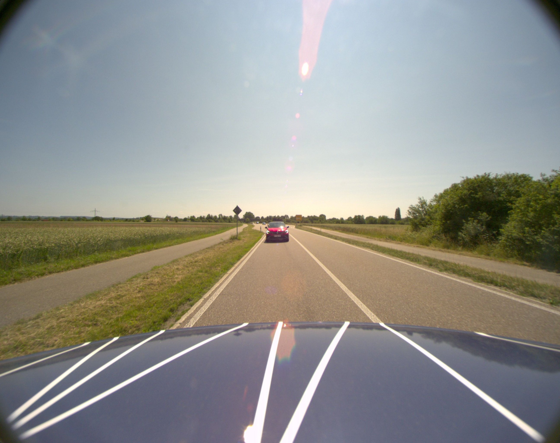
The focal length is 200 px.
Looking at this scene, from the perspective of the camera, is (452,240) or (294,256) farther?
(452,240)

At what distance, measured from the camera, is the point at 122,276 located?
6655 millimetres

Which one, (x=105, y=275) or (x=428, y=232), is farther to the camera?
(x=428, y=232)

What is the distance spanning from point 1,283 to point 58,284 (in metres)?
1.21

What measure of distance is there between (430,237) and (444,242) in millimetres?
2624

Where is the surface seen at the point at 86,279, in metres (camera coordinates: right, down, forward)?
(-6.34, 1.80, 6.41)

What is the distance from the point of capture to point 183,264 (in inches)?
313

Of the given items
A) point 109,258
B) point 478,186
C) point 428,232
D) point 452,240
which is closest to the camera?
point 109,258

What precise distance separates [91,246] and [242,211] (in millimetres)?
9318

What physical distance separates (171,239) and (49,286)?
11327mm

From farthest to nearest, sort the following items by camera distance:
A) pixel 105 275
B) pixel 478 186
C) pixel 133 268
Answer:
pixel 478 186
pixel 133 268
pixel 105 275

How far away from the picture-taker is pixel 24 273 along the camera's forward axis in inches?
245

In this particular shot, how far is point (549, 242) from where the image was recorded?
26.1 feet

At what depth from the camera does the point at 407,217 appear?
78.5 ft

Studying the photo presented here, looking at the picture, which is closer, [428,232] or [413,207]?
[428,232]

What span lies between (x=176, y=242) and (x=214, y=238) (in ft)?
21.9

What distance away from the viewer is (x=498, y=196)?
12959 millimetres

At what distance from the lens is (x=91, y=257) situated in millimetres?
9487

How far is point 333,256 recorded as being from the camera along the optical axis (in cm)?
907

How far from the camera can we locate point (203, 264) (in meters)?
8.03

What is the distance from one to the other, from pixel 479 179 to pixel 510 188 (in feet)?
6.19

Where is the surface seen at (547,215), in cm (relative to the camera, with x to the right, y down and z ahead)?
(1114, -32, 823)

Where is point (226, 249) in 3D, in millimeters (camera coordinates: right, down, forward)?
(-3319, 1589, 12061)
